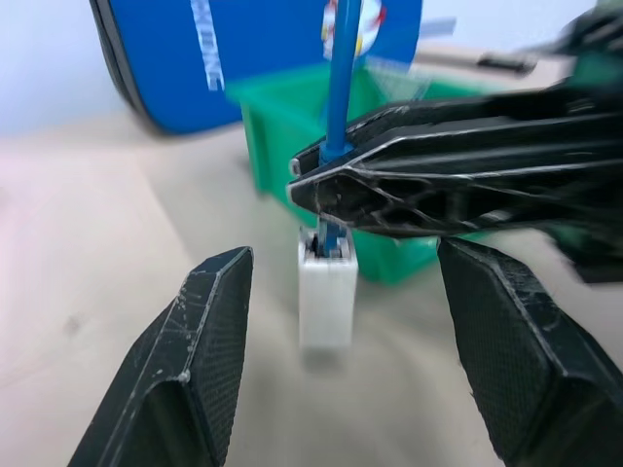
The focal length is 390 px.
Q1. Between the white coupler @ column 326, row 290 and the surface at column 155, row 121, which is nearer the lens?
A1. The white coupler @ column 326, row 290.

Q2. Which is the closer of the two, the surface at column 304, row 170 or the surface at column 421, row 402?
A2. The surface at column 304, row 170.

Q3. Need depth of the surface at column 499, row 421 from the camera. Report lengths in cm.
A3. 6.8 cm.

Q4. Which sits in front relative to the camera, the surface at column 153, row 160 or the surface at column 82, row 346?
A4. The surface at column 82, row 346.

